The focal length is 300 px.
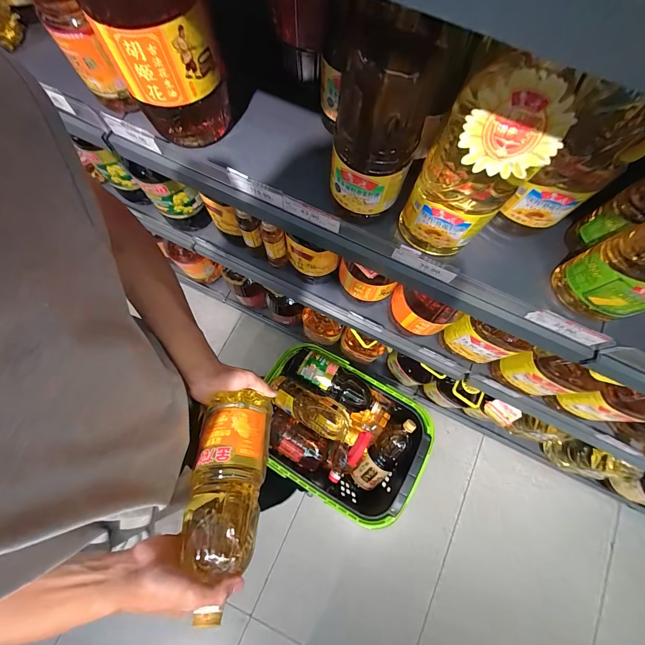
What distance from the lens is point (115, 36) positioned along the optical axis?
367mm

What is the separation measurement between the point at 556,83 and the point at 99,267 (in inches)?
17.49

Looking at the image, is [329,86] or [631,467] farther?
[631,467]

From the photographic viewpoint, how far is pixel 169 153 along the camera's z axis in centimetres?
51.6

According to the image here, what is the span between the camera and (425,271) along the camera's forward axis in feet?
1.574

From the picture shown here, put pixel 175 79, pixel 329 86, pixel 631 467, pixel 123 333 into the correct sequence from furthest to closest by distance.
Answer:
pixel 631 467 → pixel 329 86 → pixel 175 79 → pixel 123 333

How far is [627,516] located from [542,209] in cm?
153.3

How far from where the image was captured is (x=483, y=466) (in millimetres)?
1359

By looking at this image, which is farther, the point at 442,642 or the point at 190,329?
the point at 442,642

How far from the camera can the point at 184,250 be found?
106.2 cm

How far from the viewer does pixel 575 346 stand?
0.465 m

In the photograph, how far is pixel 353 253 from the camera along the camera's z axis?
0.515 metres

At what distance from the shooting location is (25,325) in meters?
0.207

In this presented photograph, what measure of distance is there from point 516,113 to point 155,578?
588 mm

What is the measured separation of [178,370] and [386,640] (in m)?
1.336

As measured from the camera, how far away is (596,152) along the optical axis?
356mm

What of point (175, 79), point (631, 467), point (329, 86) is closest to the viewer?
point (175, 79)

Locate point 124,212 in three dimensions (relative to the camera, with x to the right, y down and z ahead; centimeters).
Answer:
(-26.6, -14.7, 40.6)

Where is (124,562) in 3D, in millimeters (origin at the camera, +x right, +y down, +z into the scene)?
(-216, 261, 330)

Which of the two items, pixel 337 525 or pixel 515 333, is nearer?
pixel 515 333

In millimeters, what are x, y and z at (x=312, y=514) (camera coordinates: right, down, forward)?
(-44, 797, 1257)

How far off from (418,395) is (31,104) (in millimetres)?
1250

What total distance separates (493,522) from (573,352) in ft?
3.944
